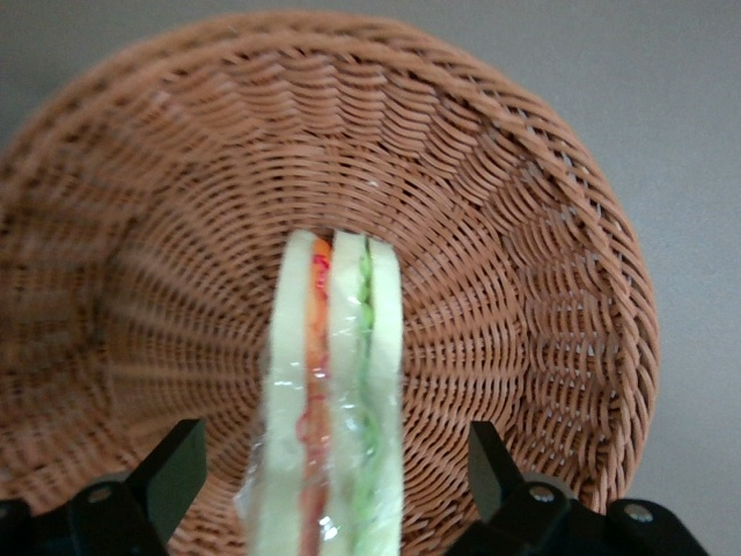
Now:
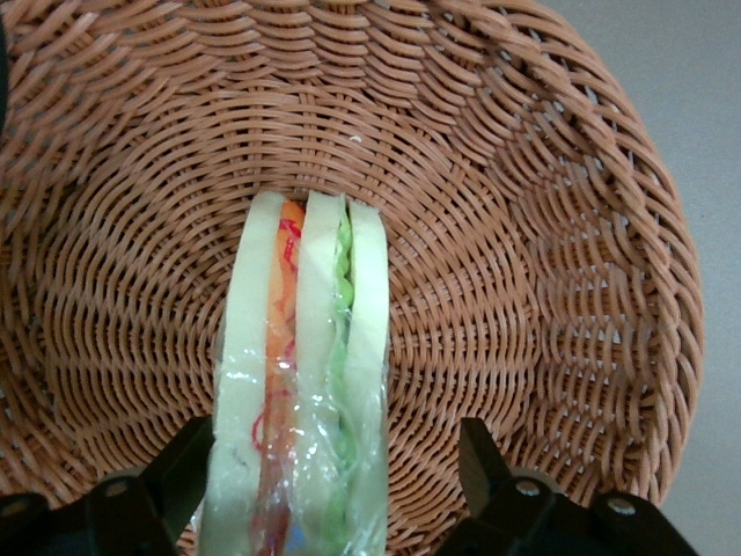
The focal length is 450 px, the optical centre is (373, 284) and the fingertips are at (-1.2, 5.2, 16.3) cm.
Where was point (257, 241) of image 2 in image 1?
[293, 272]
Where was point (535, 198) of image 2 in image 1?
[523, 234]
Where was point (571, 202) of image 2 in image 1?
[552, 239]
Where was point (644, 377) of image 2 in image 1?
[612, 384]
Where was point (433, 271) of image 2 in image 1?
[437, 294]
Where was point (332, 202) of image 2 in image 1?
[355, 239]
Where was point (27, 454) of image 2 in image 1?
[91, 448]
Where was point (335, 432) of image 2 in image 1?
[361, 428]
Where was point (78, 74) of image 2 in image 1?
[147, 136]
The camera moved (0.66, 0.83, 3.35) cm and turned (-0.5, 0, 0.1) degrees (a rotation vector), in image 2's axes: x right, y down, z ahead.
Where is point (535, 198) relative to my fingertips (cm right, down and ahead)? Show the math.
Match in image 1: (523, 234)
Lens distortion: small
With the camera's turn undone = (523, 234) rotated by (0.5, 0, -0.1) degrees = (523, 230)
Shift in y = 230 - 198 = 32 px
Pixels from centre = 230 - 284 = -54 px
Depth = (focal length * move down - pixels from centre * move ahead) / shift = (450 * 0.83 - (-54) * 3.35) / 32 = (373.5 - (-180.9)) / 32 = 554.4 / 32 = 17.3 cm
Right of the camera = (x - centre x) * depth / focal length = (535 - 373) * 17.3 / 450 = 6.2 cm
Down from the camera = (y - centre y) * depth / focal length = (198 - 284) * 17.3 / 450 = -3.3 cm
From the fingertips = (right, down, depth) - fingertips = (6.2, -3.3, 17.3) - (-1.2, 5.2, 16.3) = (7.4, -8.5, 1.0) cm
Is that point where the fingertips would close? no
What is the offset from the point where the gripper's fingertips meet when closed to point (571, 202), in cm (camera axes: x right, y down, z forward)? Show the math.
Match in image 1: (552, 239)
Lens distortion: small
With the camera's turn undone = (552, 239) rotated by (0.5, 0, -0.1) degrees = (552, 235)
Shift in y = 235 - 202 = 33 px
Pixels from centre = 235 - 284 = -49 px
Depth = (focal length * move down - pixels from centre * move ahead) / shift = (450 * 0.83 - (-49) * 3.35) / 33 = (373.5 - (-164.15)) / 33 = 537.65 / 33 = 16.3 cm
Right of the camera = (x - centre x) * depth / focal length = (571 - 373) * 16.3 / 450 = 7.2 cm
Down from the camera = (y - centre y) * depth / focal length = (202 - 284) * 16.3 / 450 = -3.0 cm
From the fingertips = (right, down, depth) - fingertips = (7.2, -3.0, 16.3) - (-1.2, 5.2, 16.3) = (8.4, -8.2, 0.0) cm
Is that point where the fingertips would close? no
